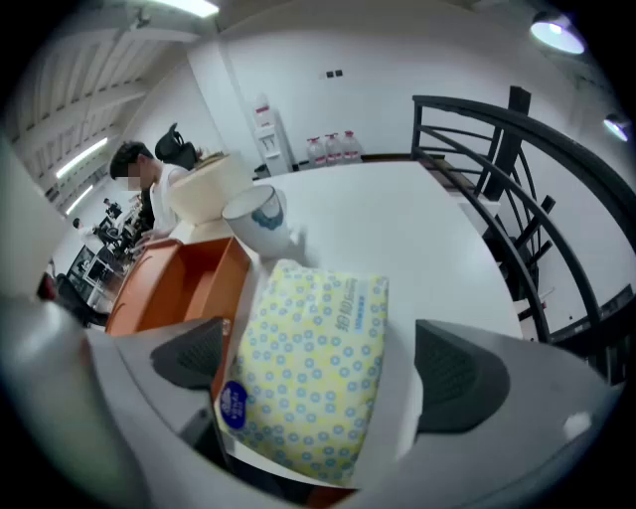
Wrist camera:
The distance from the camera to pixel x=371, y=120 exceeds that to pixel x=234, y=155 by 1512 mm.
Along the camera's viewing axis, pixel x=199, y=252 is 212 mm out.
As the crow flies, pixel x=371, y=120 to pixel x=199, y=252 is 2757 mm.
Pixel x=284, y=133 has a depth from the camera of 2042 mm.
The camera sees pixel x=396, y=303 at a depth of 150 mm.
